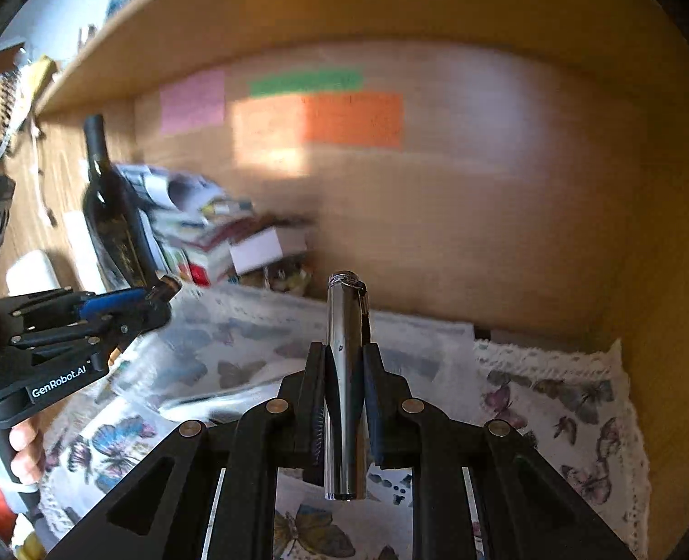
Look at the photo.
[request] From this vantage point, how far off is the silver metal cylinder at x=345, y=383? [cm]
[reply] 10.4 centimetres
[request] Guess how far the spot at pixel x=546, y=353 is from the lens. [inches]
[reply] 10.2 inches
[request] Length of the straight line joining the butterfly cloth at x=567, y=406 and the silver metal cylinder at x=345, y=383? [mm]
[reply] 276 millimetres
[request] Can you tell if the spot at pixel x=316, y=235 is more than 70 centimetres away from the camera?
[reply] No
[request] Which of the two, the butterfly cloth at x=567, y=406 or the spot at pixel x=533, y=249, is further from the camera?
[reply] The spot at pixel x=533, y=249
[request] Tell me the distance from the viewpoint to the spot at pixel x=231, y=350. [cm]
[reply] 28.9 centimetres
